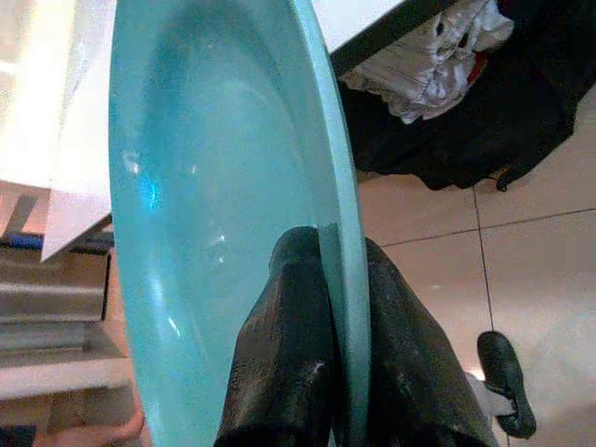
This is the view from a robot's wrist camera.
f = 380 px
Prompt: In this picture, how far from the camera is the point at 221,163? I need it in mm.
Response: ~154 mm.

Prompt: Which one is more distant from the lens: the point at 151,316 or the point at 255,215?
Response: The point at 151,316.

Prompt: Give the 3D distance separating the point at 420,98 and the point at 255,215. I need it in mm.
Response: ~624 mm.

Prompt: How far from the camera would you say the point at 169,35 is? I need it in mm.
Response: ~150 mm.

